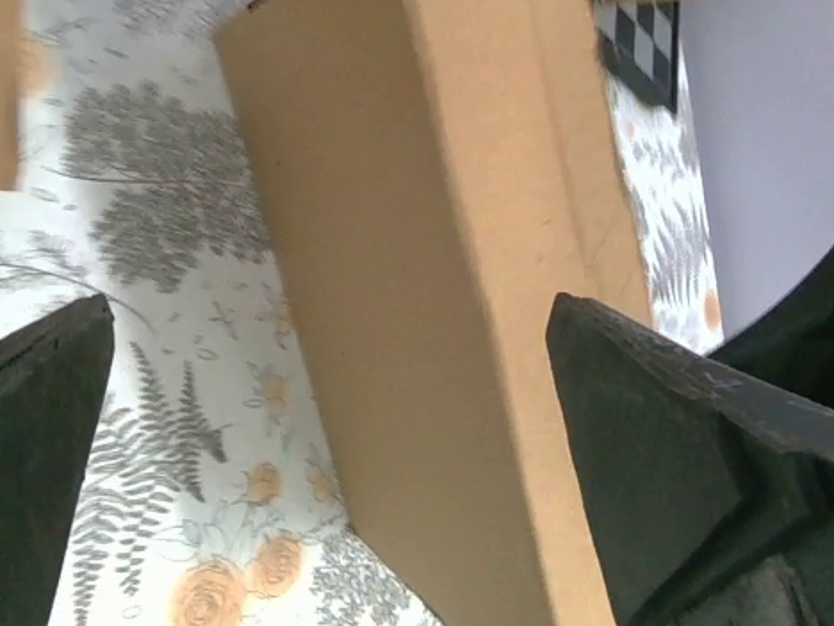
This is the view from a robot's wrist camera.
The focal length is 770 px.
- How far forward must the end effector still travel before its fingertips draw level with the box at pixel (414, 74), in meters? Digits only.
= 0.081
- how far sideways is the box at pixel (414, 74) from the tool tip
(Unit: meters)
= 0.020 right
